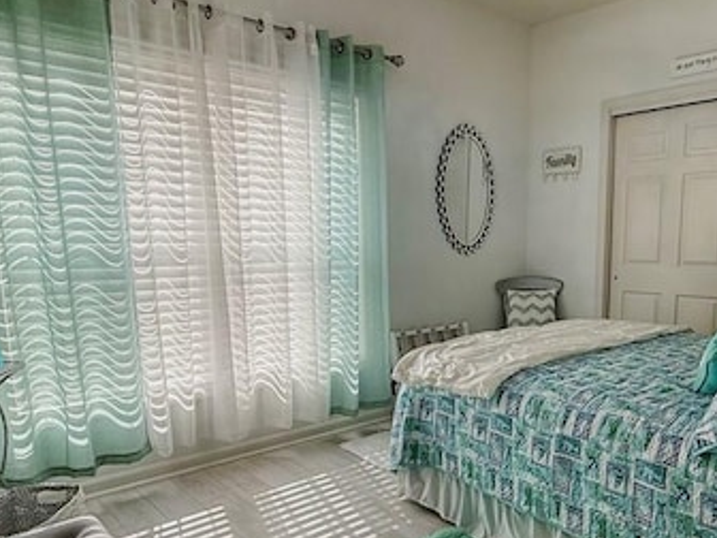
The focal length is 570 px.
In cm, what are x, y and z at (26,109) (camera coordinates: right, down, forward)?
(-127, -60, 263)

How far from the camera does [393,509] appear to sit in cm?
249

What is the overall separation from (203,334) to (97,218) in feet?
2.30

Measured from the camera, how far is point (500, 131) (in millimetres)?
4332

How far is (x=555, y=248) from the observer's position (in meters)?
4.29

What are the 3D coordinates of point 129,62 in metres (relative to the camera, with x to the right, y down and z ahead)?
(-0.96, -0.88, 2.87)

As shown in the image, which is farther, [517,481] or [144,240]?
[144,240]

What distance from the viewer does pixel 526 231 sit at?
4.51 meters

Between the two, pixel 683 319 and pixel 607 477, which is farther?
pixel 683 319

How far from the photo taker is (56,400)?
269 centimetres

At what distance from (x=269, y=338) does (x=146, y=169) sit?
3.32 ft

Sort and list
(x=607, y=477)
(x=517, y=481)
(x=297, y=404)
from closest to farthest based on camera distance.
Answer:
(x=607, y=477) < (x=517, y=481) < (x=297, y=404)

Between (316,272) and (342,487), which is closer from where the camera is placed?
(342,487)

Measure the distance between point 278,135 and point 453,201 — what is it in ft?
4.60

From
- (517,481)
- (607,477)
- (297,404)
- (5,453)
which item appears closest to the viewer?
(607,477)

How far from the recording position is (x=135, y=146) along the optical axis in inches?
113

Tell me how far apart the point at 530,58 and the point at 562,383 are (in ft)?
10.8

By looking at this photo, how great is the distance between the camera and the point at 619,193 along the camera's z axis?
3.90 m

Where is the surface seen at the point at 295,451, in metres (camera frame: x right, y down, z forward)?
(-0.33, 1.06, 3.30)

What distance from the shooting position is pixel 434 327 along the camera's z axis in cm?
392

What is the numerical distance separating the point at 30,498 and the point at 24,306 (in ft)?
2.54

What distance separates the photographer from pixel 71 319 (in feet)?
8.87

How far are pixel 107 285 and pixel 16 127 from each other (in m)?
0.69
